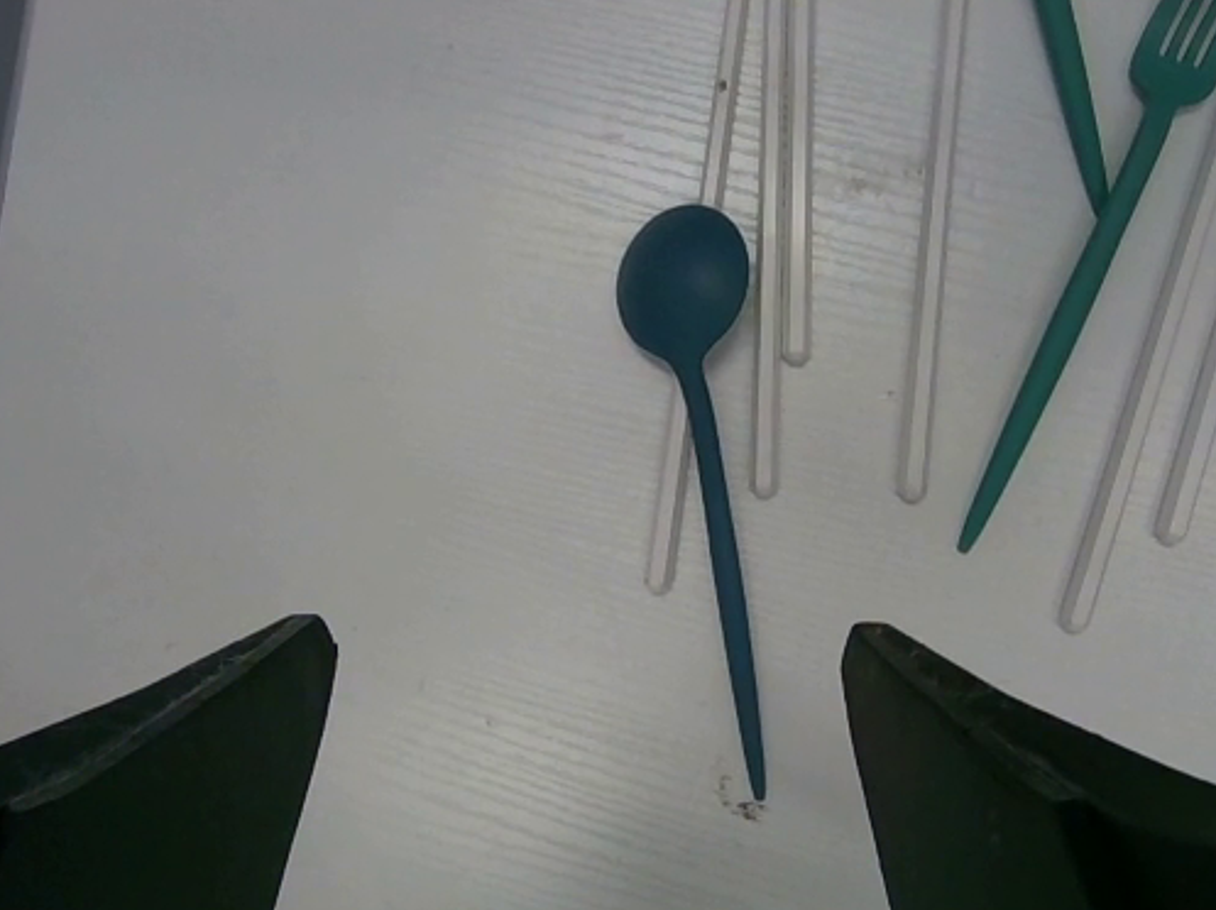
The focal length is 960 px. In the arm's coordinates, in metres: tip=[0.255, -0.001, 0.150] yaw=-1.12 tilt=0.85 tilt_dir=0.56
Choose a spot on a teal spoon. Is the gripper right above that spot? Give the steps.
Teal spoon: pixel (683, 284)
Spot straight below the gripper: (662, 569)
Error right in the picture ≈ 0.007 m
Error up in the picture ≈ 0.080 m
Picture right, in the arm's axes = (cos(yaw), sin(yaw)) = (cos(-1.12), sin(-1.12)) = (0.436, -0.900)
Picture up, in the arm's axes = (-sin(yaw), cos(yaw)) = (0.900, 0.436)
Move = error right * picture right + error up * picture up = 0.007 * (0.436, -0.900) + 0.080 * (0.900, 0.436) = (0.075, 0.029) m
New position = tip + move = (0.255, -0.001) + (0.075, 0.029) = (0.330, 0.028) m
Length of the move = sqrt(0.075^2 + 0.029^2) = 0.080 m
Lined up (within 0.02 m)? 0.080 >= 0.02, so no
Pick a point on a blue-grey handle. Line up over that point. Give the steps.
Blue-grey handle: pixel (698, 404)
Spot straight below the gripper: (662, 569)
Error right in the picture ≈ 0.011 m
Error up in the picture ≈ 0.048 m
Picture right, in the arm's axes = (cos(yaw), sin(yaw)) = (cos(-1.12), sin(-1.12)) = (0.436, -0.900)
Picture up, in the arm's axes = (-sin(yaw), cos(yaw)) = (0.900, 0.436)
Move = error right * picture right + error up * picture up = 0.011 * (0.436, -0.900) + 0.048 * (0.900, 0.436) = (0.048, 0.011) m
New position = tip + move = (0.255, -0.001) + (0.048, 0.011) = (0.303, 0.010) m
Length of the move = sqrt(0.048^2 + 0.011^2) = 0.049 m
Lined up already (within 0.02 m)? 0.049 >= 0.02, so no
